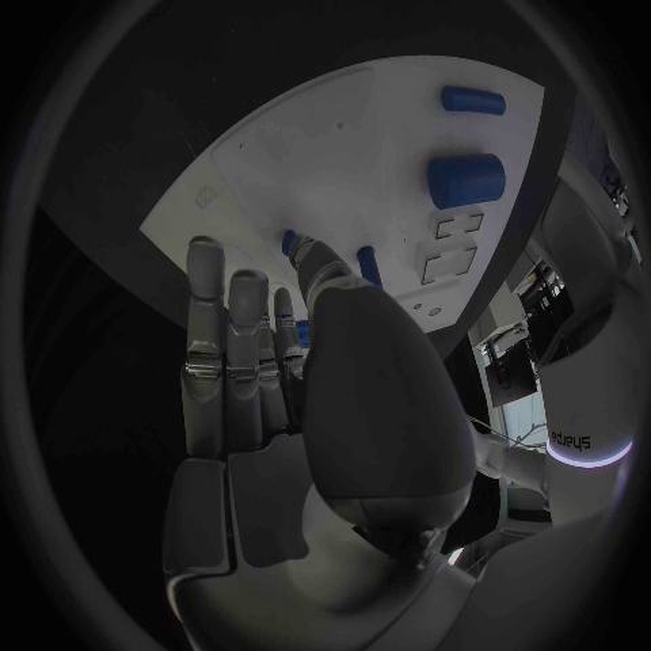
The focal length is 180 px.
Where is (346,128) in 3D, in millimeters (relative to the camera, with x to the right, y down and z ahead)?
(15, -95, 85)

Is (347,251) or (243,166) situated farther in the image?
(347,251)

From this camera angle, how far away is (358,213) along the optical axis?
133 mm

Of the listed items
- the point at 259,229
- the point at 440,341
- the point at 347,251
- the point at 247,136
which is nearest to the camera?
the point at 247,136

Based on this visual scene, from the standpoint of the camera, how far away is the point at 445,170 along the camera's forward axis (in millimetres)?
91

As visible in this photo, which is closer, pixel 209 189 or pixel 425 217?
pixel 209 189

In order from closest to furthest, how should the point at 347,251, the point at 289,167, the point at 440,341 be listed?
the point at 289,167 < the point at 347,251 < the point at 440,341

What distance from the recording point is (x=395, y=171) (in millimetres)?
115

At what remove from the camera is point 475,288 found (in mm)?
250

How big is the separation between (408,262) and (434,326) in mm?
203

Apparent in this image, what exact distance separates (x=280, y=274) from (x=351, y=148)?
5.02 inches

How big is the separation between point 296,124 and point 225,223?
0.09m

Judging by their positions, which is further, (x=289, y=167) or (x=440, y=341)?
(x=440, y=341)

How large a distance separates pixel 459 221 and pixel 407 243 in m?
0.06

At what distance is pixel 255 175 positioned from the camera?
0.10 meters

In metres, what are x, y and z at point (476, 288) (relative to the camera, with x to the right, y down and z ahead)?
(0.278, -0.053, 0.253)

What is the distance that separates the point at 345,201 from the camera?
0.12 meters

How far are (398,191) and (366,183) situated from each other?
0.04 meters

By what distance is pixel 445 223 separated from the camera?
0.14m

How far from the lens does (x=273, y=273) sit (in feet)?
0.63

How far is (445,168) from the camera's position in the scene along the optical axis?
0.299ft

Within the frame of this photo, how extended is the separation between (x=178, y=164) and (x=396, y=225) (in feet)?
0.63

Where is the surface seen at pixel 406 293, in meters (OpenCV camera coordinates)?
(0.122, -0.036, 0.244)
